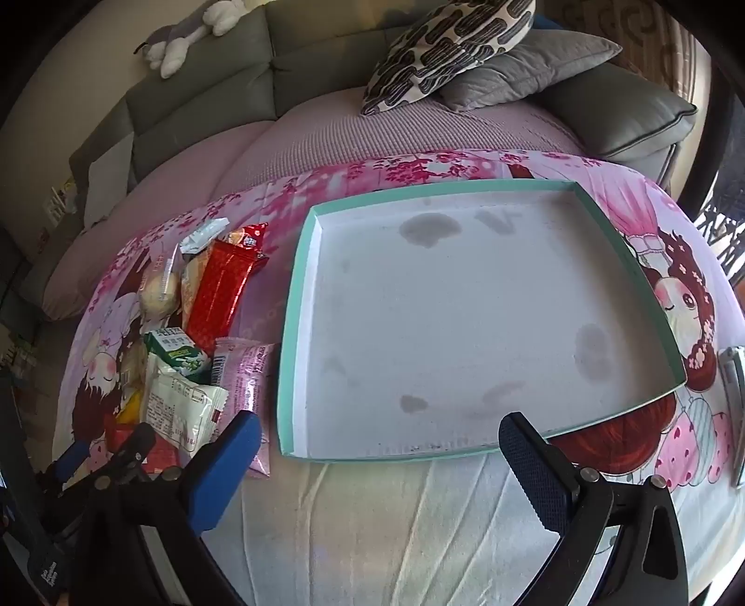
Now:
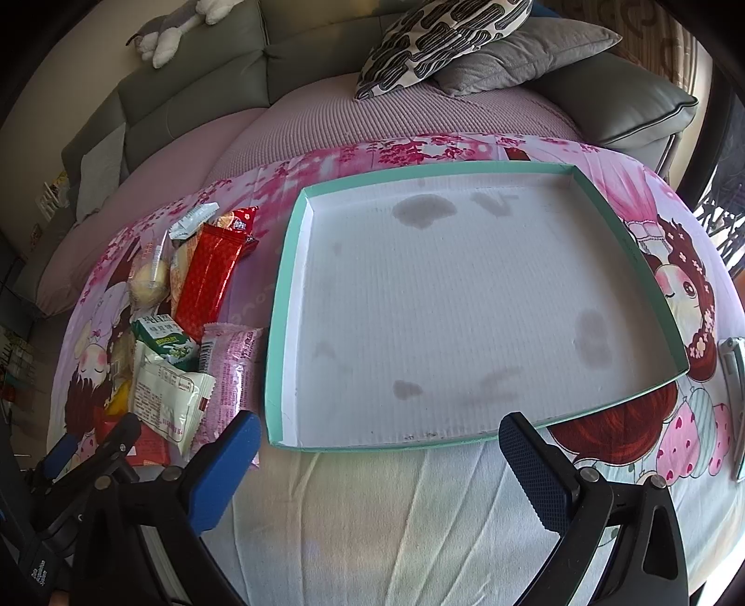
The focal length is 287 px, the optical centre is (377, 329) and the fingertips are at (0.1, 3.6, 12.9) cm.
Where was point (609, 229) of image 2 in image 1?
[609, 244]
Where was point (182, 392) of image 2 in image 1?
[195, 403]
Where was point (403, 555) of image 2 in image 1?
[408, 561]
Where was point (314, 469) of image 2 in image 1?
[323, 479]
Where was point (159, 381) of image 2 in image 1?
[172, 392]
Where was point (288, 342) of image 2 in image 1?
[299, 357]
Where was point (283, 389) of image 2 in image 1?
[294, 402]
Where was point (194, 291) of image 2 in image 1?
[205, 305]
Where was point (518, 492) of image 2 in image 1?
[519, 500]
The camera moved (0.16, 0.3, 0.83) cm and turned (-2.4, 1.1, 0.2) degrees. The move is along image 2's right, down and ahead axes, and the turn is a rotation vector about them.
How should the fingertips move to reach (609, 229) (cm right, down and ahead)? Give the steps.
Match in image 1: (609, 244)
Lens distortion: too large to triangulate
Depth ≈ 18.9 cm
Right of the camera ≈ 21.5 cm
Down from the camera ≈ -9.2 cm
From the fingertips = (right, down, depth) - fingertips = (21.5, -9.2, 18.9) - (0.1, 3.6, 12.9) = (21.4, -12.8, 6.0) cm
If I closed now, would that point be between the fingertips? no
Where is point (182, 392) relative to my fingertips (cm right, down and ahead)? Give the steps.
Match in image 1: (195, 403)
Lens distortion: too large to triangulate
Depth ≈ 15.6 cm
Right of the camera ≈ -13.0 cm
Down from the camera ≈ 4.2 cm
From the fingertips = (right, down, depth) - fingertips = (-13.0, 4.2, 15.6) - (0.1, 3.6, 12.9) = (-13.1, 0.6, 2.7) cm
If I closed now, would that point be between the fingertips? no
